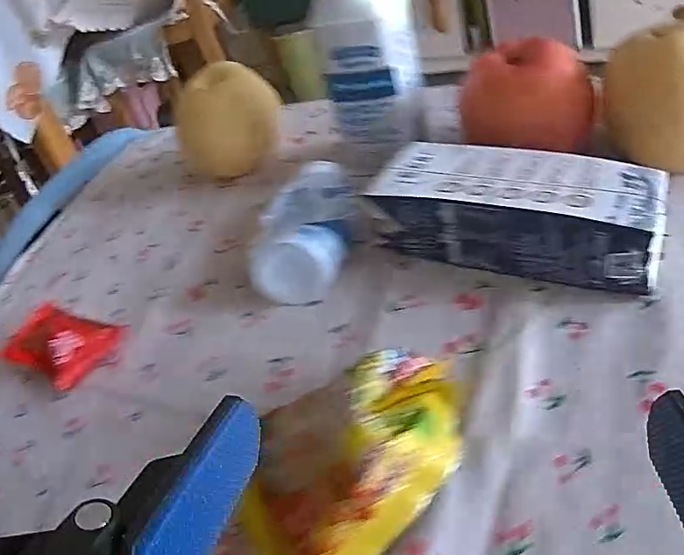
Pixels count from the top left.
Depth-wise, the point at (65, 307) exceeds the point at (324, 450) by 17.3 cm.
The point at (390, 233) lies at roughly 25.1 cm from the camera.
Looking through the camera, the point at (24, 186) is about 133.9 cm away.
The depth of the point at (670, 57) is 20.6 cm.
